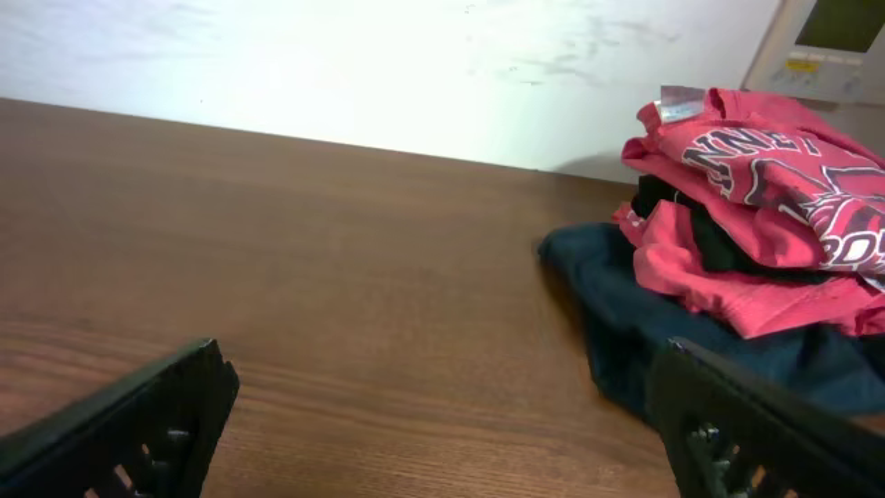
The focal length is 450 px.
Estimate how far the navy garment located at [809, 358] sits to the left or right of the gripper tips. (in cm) Maybe 24.3 centimeters to the right.
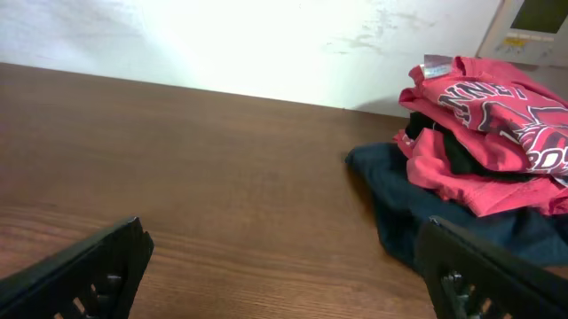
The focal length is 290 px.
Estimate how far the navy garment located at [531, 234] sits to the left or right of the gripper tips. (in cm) Maybe 25.1 centimeters to the right.
